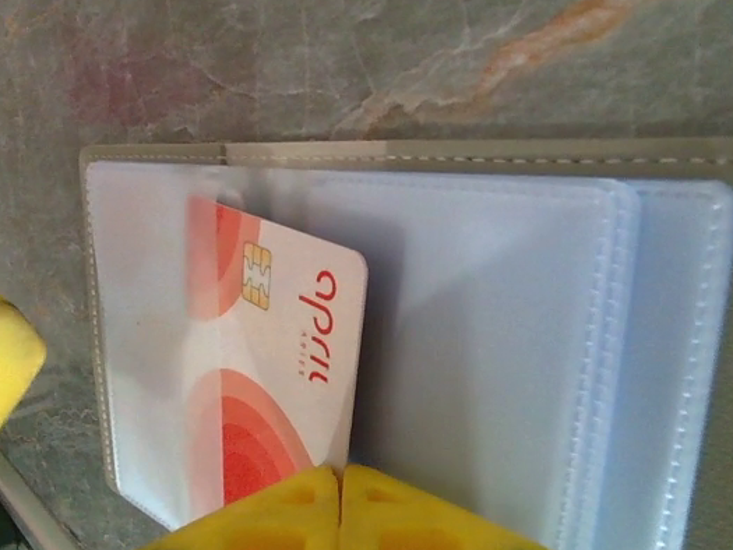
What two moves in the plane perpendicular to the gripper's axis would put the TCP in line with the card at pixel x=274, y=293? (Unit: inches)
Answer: Left 0.5 in and up 1.1 in
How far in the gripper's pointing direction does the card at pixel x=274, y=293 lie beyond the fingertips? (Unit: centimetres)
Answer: 1.9 cm
